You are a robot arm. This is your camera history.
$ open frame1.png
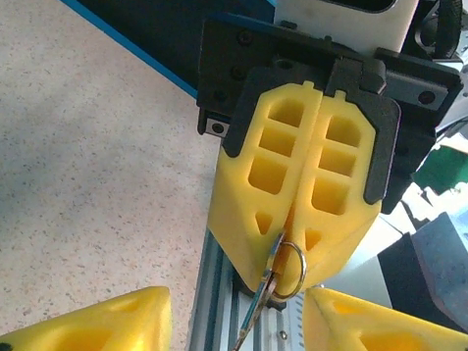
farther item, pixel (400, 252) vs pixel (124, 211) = pixel (400, 252)
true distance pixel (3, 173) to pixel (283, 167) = 293 millimetres
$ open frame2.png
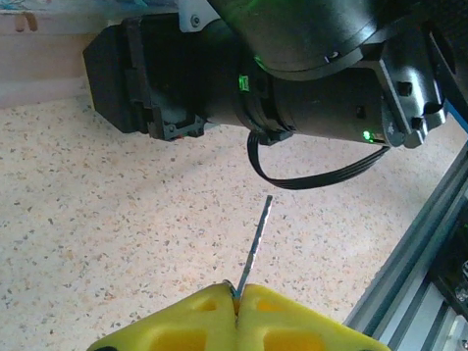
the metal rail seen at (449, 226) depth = 473 millimetres
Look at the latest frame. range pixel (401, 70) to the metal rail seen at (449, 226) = 410 millimetres
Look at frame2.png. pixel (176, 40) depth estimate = 189 millimetres
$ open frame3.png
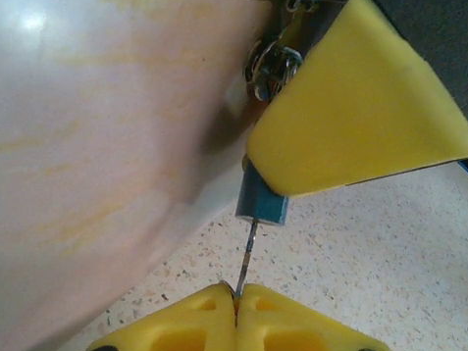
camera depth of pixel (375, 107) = 68 millimetres
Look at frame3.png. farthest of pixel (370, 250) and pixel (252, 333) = pixel (370, 250)
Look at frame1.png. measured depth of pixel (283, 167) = 115 millimetres
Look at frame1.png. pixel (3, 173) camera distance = 319 millimetres
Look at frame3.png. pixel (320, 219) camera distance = 280 millimetres
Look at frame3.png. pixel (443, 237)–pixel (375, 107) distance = 370 millimetres
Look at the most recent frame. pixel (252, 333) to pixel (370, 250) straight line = 244 millimetres
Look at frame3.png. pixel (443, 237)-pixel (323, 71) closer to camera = pixel (323, 71)
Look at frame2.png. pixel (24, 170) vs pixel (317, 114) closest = pixel (317, 114)
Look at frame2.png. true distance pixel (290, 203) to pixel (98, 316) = 192 millimetres
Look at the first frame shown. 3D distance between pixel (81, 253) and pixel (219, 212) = 239 millimetres
